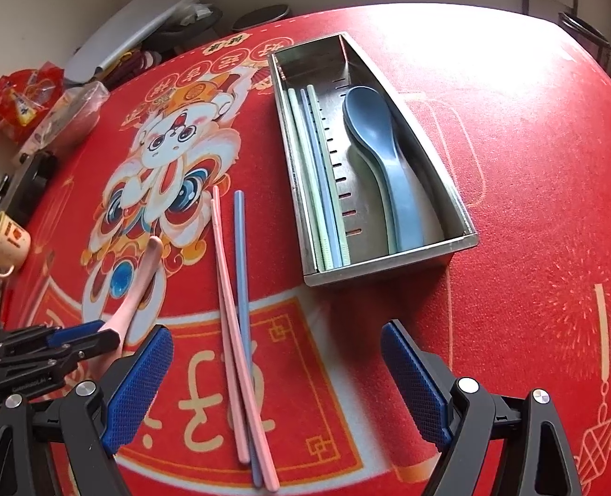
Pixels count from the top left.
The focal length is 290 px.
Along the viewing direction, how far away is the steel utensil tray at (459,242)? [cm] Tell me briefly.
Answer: 13.4 cm or so.
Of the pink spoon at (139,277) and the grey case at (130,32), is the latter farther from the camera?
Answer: Yes
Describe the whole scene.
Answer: A table with a red, festively patterned covering holds a metal tray with utensils in it, and more chopsticks and a spoon lie outside it. Black gripper parts with blue pads reach in from the bottom and left edges. A mug and some other items sit along the left side of the table.
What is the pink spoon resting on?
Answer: The pink spoon is on the red patterned tablecloth.
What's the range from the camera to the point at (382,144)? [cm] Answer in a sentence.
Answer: I'd estimate 19.1 cm.
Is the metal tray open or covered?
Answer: The metal tray is open at the top.
